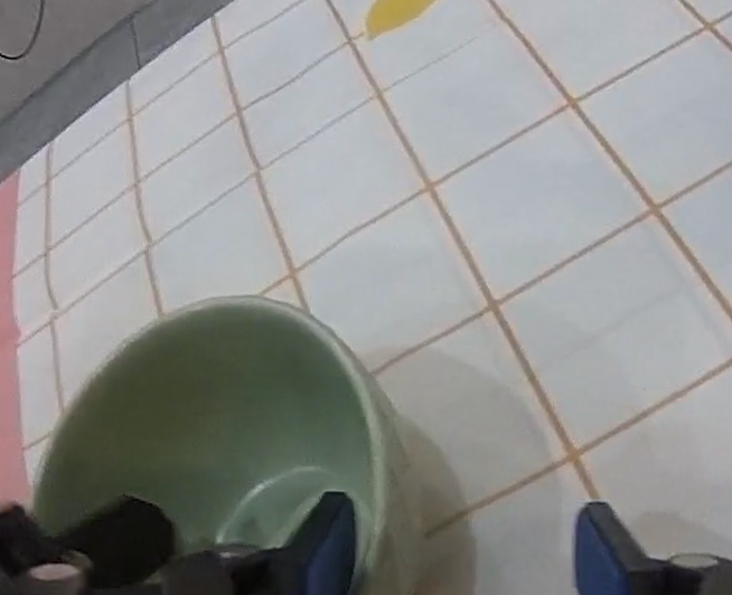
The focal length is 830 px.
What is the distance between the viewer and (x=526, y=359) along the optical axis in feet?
0.657

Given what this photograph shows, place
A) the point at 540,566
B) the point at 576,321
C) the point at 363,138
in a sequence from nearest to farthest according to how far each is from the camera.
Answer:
the point at 540,566 < the point at 576,321 < the point at 363,138

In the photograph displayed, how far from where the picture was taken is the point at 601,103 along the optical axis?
0.228 m

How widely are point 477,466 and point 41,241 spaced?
21.9cm

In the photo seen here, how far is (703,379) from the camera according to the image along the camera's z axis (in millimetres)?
176

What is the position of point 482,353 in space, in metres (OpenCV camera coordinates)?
(0.029, 0.014, 0.207)

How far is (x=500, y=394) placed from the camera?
199 millimetres

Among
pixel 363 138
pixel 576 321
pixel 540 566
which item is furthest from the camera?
pixel 363 138

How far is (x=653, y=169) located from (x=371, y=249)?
0.269 ft

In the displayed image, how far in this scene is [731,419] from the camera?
0.553ft

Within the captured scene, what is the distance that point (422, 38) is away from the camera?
277mm

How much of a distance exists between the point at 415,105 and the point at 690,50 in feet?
0.285

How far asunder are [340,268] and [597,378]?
8.5 cm

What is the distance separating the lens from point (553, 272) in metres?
0.209

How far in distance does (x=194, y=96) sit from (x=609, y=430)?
218 mm

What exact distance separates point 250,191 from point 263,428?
11.2cm

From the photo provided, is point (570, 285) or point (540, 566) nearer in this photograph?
point (540, 566)

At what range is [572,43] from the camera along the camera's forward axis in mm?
244

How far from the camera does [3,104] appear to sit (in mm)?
1276

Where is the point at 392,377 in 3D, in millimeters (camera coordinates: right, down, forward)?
(7, 21, 216)

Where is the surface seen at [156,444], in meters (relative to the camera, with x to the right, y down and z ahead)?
(-0.049, 0.033, 0.188)

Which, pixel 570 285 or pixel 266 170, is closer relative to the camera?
pixel 570 285
